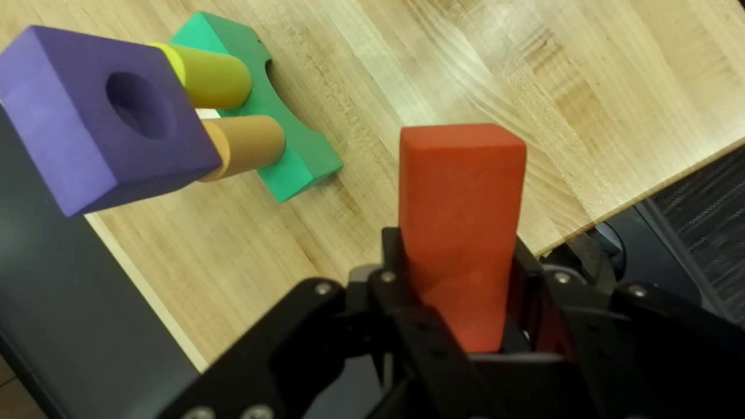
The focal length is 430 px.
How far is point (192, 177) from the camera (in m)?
0.24
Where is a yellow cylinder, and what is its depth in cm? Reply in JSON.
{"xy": [217, 79], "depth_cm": 27.9}
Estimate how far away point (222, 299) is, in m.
0.47
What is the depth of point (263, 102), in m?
0.32
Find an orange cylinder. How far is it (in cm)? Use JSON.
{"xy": [252, 142], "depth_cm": 27.7}
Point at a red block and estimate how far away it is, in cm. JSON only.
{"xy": [460, 197], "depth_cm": 13.6}
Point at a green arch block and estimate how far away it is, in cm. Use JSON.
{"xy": [300, 139], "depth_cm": 34.0}
